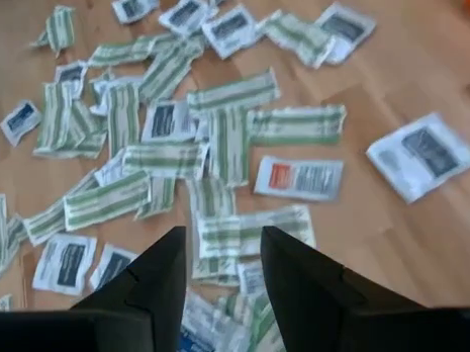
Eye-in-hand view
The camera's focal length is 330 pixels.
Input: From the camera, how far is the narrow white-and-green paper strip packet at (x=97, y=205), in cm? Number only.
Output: 30.6
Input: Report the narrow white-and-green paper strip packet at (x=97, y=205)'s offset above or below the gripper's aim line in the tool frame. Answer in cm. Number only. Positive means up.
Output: -7.2
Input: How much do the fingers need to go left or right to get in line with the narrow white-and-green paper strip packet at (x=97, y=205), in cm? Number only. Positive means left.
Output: 10.6
